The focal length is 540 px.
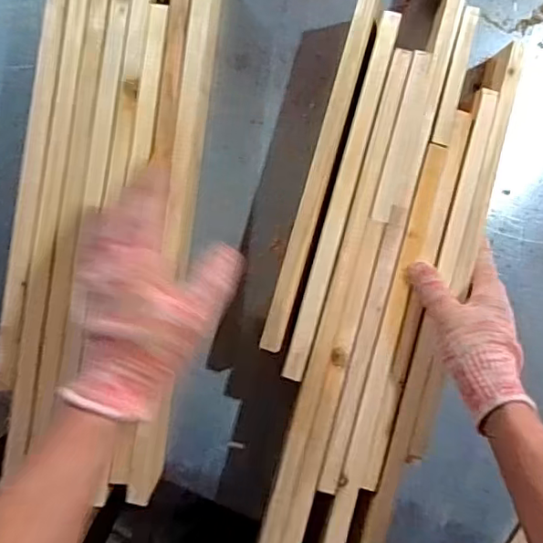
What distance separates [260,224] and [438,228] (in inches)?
7.71

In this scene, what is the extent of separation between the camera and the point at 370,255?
21.30 inches

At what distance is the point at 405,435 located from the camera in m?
0.563

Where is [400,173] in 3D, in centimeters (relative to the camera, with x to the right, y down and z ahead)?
(13.2, -10.3, 53.2)

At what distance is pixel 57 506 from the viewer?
1.242ft

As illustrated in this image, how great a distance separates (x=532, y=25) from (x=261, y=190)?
377mm

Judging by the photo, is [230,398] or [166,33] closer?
[166,33]

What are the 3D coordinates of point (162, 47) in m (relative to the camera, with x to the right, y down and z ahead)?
(-0.106, -0.226, 0.518)

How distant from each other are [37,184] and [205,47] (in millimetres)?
209

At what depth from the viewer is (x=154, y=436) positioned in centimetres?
56.2

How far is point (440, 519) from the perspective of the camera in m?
0.658

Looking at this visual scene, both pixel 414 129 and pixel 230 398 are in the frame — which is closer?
pixel 414 129

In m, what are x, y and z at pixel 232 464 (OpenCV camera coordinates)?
(-0.038, 0.197, 0.643)

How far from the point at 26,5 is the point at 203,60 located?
225 millimetres

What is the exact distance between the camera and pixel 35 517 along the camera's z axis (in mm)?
372

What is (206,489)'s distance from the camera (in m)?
0.643

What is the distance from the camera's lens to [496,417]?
46.9cm

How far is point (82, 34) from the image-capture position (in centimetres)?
51.6

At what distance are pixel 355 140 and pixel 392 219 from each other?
0.290 feet

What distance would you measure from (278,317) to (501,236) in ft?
0.916
